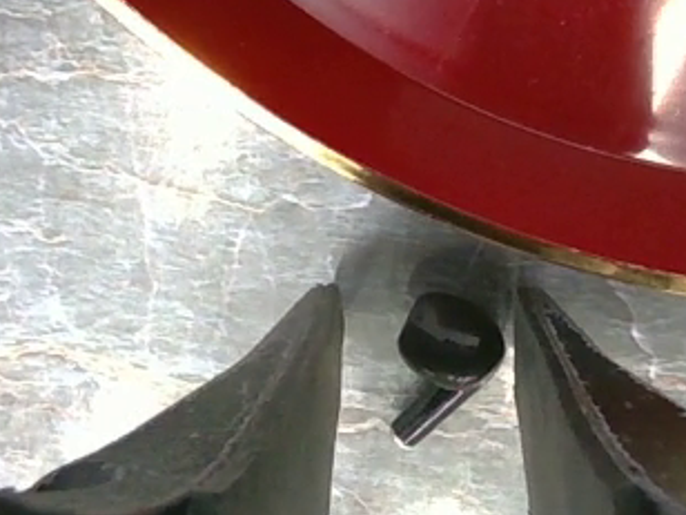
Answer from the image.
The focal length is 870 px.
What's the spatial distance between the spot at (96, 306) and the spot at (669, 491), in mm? 124 mm
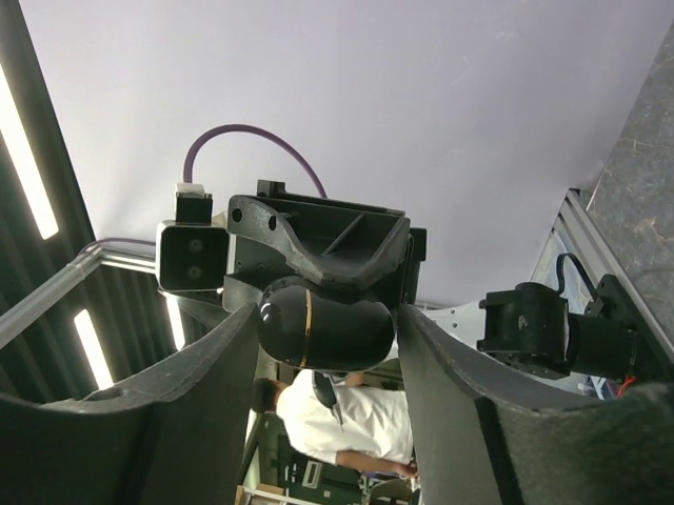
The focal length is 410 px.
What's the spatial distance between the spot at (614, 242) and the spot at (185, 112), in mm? 679 mm
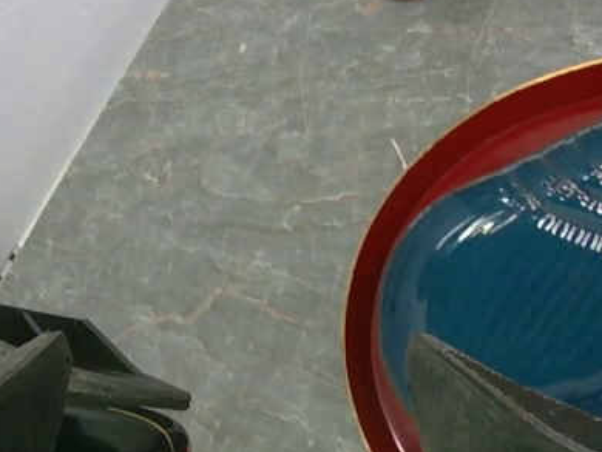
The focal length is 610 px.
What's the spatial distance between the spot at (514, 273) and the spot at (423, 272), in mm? 50 mm
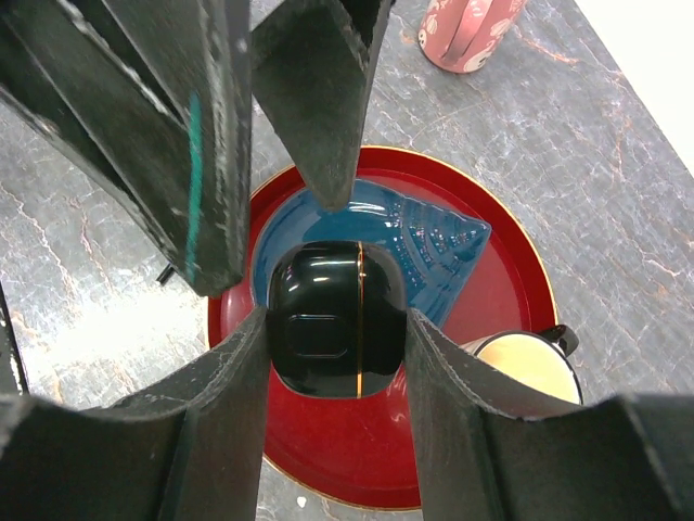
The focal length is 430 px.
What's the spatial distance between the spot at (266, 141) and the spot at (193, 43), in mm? 342 mm
